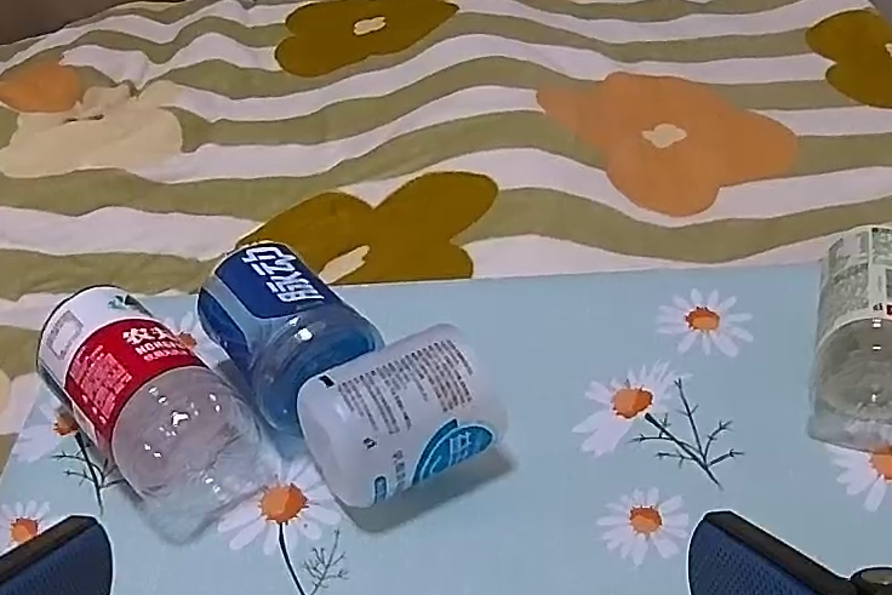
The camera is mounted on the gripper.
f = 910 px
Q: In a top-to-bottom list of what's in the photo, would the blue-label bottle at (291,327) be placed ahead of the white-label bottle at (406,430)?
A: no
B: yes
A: B
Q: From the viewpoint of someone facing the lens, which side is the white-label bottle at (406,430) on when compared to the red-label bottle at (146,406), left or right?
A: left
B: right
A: A
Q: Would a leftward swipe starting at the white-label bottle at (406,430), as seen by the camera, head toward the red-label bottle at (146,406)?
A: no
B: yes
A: B
